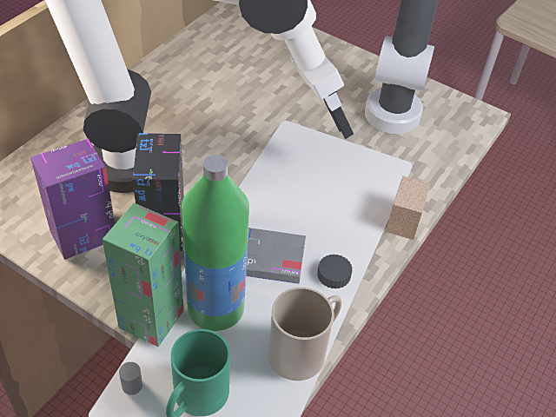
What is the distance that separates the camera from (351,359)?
1994mm

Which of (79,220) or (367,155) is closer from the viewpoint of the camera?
(79,220)

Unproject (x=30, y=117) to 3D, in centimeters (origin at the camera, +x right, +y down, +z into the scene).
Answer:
(-44.4, -16.3, 132.1)

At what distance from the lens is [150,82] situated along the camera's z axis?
4.845ft

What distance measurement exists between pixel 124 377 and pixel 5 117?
53.8cm

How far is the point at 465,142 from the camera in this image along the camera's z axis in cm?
141.4

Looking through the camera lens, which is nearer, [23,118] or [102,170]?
[102,170]

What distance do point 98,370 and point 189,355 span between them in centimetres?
99.1

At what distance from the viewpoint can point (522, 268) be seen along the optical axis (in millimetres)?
2241

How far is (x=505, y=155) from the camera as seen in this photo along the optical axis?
257.1cm

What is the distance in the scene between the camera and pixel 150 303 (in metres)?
0.996

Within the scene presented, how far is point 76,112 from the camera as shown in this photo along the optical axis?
4.605 feet

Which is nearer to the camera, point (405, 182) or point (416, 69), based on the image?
point (405, 182)

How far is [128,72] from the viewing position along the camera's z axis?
116.7cm

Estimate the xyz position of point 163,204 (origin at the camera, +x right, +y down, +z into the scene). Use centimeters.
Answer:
(-17.3, -0.6, 111.0)

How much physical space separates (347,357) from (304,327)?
3.090 ft

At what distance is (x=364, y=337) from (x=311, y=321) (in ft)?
3.289

